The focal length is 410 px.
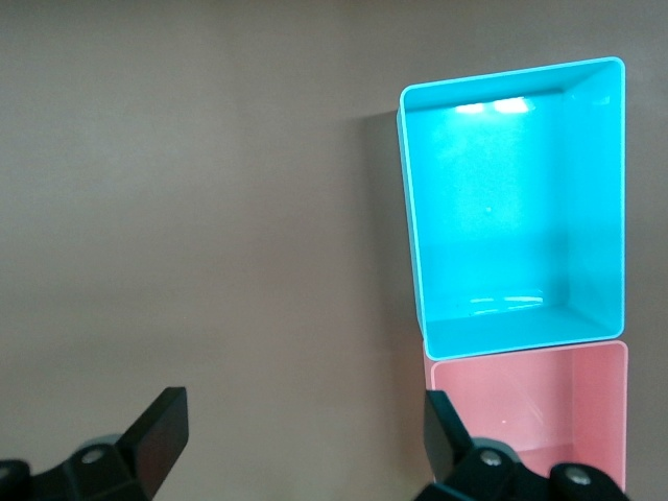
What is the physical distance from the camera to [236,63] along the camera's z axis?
50.8 centimetres

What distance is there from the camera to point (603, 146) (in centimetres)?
45.7

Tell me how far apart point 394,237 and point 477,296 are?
5.79 inches

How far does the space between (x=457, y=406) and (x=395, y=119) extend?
41.4 cm

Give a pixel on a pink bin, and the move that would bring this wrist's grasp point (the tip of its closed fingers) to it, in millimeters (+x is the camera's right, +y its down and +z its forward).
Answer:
[532, 407], offset (297, 167, 421)

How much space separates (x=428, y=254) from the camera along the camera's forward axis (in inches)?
21.89

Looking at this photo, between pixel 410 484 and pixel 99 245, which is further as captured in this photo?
pixel 410 484

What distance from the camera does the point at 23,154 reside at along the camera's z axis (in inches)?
20.93

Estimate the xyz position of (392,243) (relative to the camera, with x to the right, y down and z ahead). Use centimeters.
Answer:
(7.7, -1.2, 55.2)

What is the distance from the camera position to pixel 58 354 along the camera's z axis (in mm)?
585

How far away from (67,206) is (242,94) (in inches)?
11.19

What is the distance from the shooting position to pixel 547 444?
0.597m

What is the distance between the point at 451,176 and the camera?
0.535 meters

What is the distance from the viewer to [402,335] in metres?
0.577

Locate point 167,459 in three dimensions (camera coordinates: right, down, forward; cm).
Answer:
(-5.6, 6.9, 13.2)

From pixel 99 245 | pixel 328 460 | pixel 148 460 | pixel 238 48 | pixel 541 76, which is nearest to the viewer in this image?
pixel 148 460

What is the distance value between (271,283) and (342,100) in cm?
26.1

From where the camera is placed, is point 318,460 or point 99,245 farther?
point 318,460
